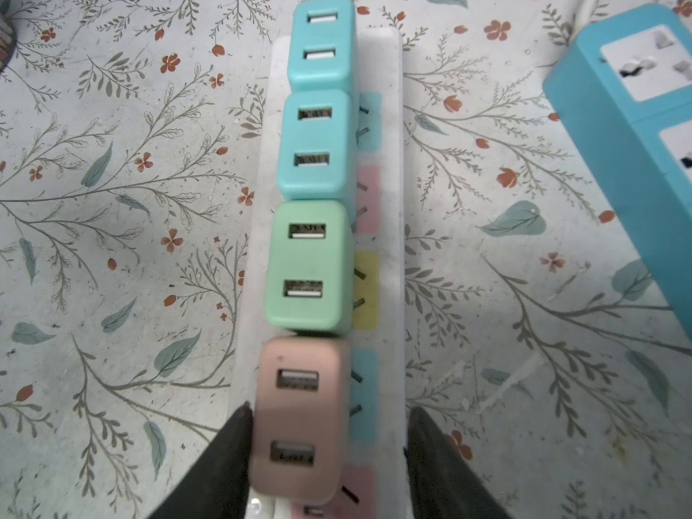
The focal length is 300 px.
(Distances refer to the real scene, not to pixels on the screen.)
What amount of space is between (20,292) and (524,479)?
30.9 cm

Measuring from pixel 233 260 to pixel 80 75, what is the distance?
0.205 meters

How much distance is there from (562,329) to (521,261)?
3.6 cm

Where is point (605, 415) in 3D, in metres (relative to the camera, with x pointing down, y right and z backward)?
(0.067, 0.120, -0.145)

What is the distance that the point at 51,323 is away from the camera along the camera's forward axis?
17.9cm

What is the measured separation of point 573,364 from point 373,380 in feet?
0.333

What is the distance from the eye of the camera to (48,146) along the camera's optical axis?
21.1cm

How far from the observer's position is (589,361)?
0.495ft

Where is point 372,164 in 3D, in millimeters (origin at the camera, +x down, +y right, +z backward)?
(-45, 13, -151)

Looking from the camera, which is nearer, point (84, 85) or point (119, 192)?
point (119, 192)

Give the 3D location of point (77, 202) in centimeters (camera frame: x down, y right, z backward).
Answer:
(-3.8, -18.9, -19.8)

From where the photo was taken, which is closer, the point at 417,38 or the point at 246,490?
the point at 246,490

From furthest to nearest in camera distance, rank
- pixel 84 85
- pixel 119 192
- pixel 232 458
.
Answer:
pixel 84 85 → pixel 119 192 → pixel 232 458

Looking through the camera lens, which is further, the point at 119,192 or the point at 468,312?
the point at 119,192

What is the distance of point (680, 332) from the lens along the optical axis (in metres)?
0.151

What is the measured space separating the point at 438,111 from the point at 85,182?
0.247 metres

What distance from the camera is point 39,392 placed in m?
0.170

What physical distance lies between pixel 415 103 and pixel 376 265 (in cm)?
11.5

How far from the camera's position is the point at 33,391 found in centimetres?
17.0

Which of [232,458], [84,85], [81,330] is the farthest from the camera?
[84,85]

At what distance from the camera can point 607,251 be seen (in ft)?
0.532

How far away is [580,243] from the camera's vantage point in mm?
164

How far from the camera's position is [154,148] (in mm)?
202
